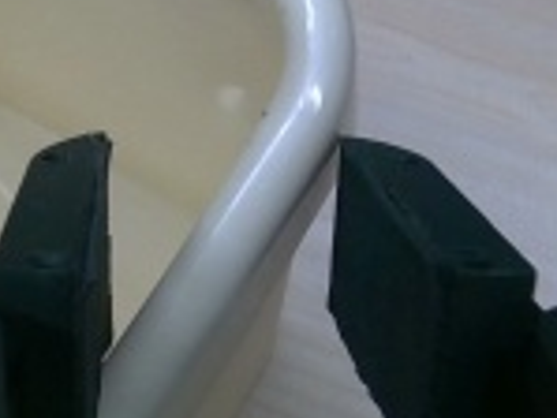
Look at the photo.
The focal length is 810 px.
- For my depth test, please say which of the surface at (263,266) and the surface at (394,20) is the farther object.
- the surface at (394,20)
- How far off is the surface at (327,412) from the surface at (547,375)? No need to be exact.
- 7 inches
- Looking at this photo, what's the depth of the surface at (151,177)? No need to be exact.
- 9 inches
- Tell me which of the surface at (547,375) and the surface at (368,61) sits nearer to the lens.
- the surface at (547,375)
